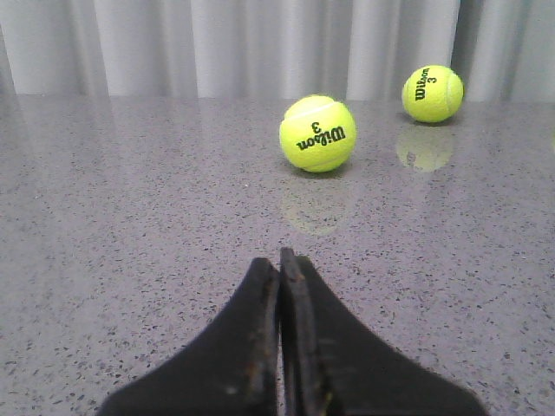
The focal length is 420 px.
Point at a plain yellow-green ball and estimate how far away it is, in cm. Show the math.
Position in the image: (318, 127)
Edge pixels: (317, 95), (317, 172)
Span in the image = 172 - 95 = 77 px
Physical span ≈ 6.6 cm
Depth = focal length * physical span / span in the image = 420 * 6.6 / 77 = 36.0 cm
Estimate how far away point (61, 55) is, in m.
0.659
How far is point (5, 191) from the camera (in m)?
0.360
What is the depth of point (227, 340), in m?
0.077
